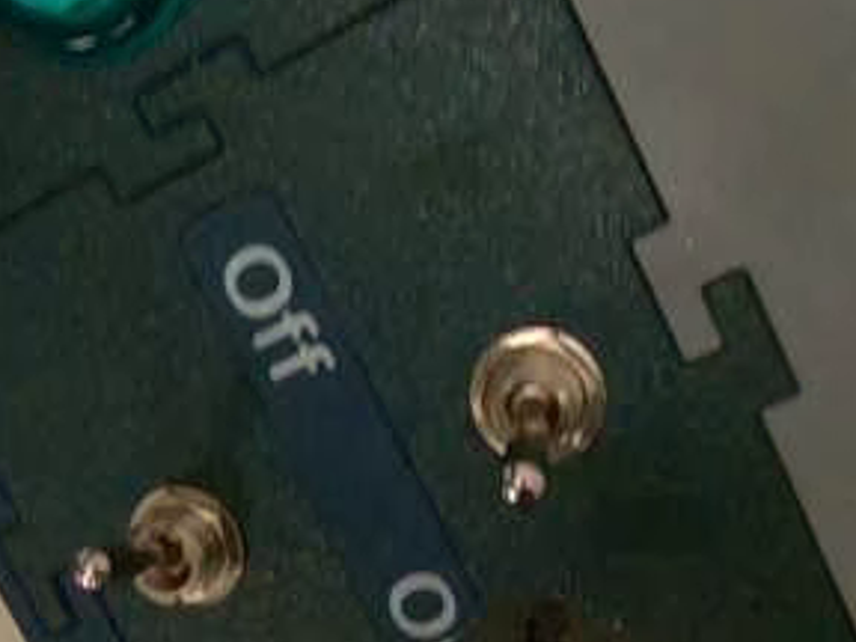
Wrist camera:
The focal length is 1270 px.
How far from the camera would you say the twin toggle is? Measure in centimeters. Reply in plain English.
Maybe 16.8 centimetres.
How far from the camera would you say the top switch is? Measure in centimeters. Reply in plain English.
Maybe 15.6 centimetres.
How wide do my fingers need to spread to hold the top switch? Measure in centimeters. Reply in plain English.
Best guess: 1.7 centimetres.
